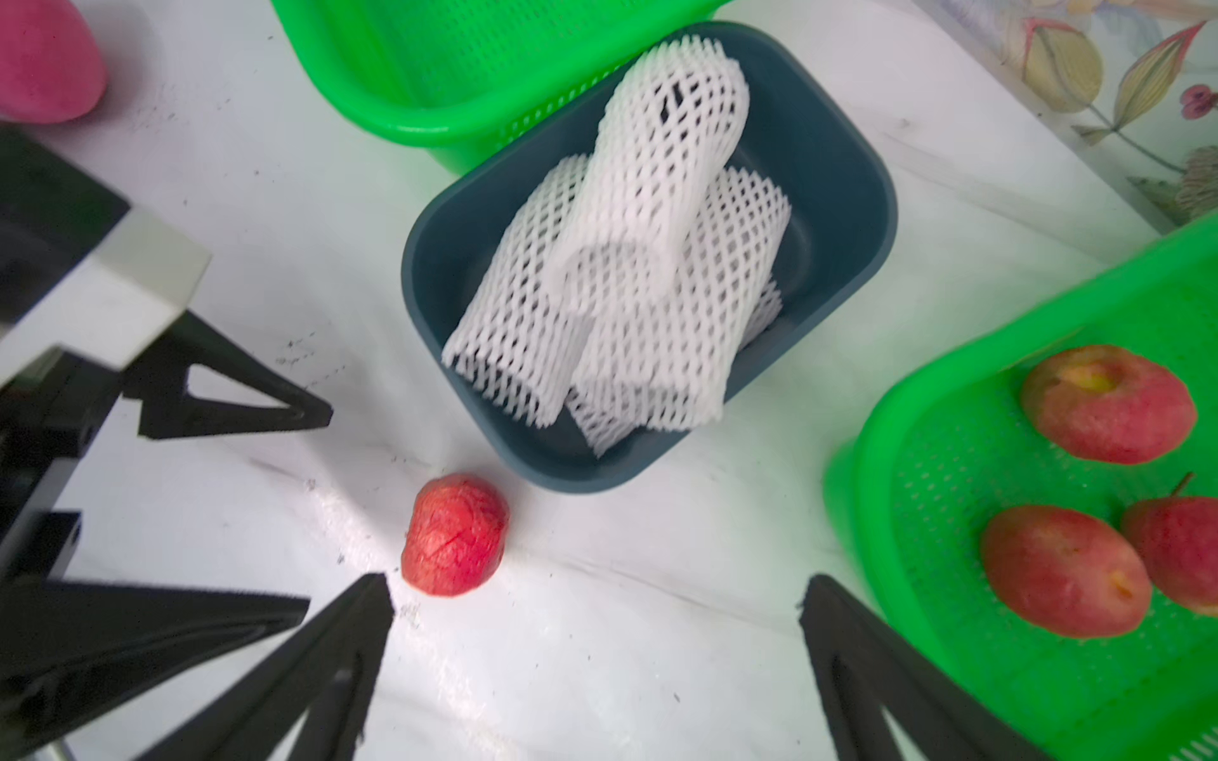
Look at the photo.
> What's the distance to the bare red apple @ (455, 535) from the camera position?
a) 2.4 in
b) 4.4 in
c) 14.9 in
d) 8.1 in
d)
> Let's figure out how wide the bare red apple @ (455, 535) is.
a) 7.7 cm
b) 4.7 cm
b)
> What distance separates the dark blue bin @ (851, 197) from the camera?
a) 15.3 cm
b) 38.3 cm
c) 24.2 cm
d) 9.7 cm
c)
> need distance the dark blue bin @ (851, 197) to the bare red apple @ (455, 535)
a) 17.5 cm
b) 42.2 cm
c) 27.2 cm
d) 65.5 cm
c)
